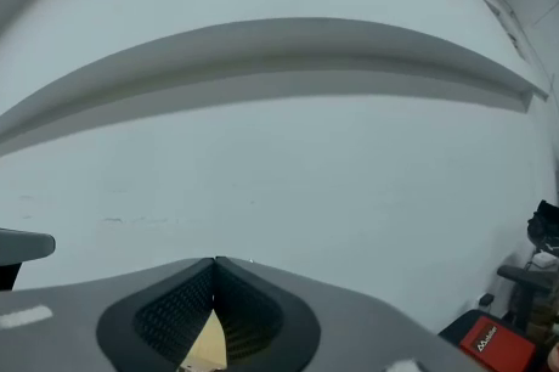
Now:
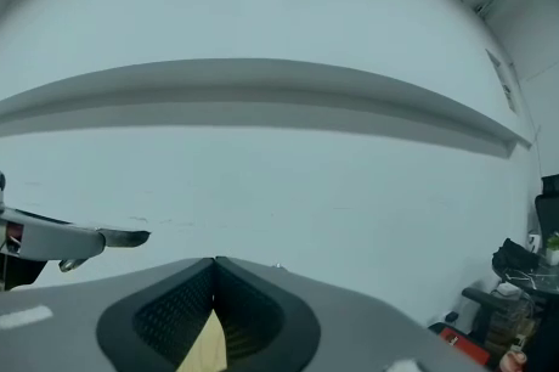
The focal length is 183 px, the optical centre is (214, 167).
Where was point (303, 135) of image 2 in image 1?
[280, 105]
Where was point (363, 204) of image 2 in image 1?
[367, 178]
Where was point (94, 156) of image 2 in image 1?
[71, 162]
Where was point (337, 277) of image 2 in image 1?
[343, 271]
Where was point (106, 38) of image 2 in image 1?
[68, 45]
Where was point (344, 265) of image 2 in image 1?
[351, 255]
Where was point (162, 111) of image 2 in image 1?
[127, 106]
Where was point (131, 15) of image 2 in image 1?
[90, 18]
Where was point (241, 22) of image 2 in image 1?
out of view
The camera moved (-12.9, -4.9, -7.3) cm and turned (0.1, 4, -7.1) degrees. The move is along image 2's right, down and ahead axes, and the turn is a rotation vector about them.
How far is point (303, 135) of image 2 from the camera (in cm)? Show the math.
Same point in image 1: (280, 105)
Lens distortion: too large to triangulate
Depth by eye ≈ 59.9 cm
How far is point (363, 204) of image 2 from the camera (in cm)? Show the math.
Same point in image 1: (367, 178)
Lens distortion: too large to triangulate
Depth by eye ≈ 53.7 cm
